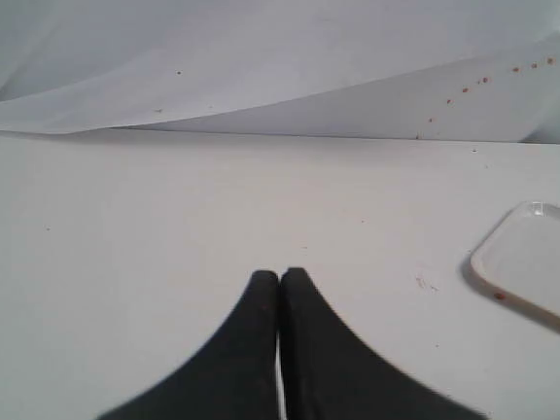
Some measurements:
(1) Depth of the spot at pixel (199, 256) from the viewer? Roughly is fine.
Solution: 44 cm
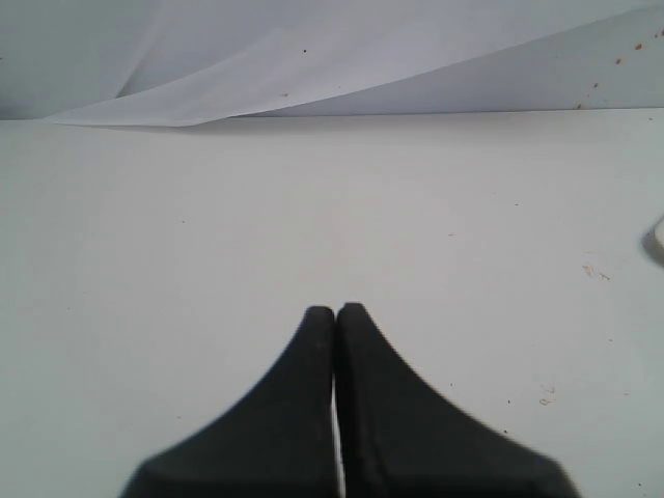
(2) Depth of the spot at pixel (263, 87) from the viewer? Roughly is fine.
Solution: 62 cm
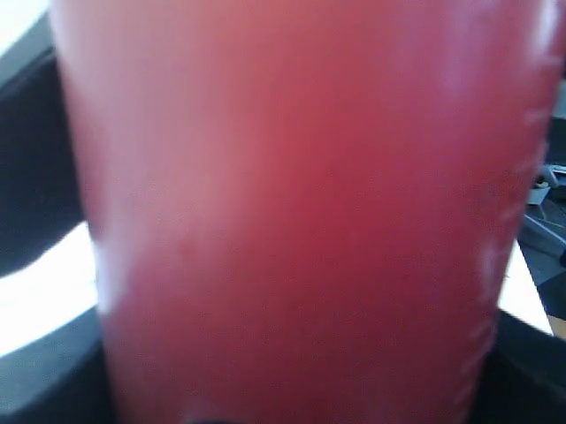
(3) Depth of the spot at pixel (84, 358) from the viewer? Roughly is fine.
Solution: 7 cm
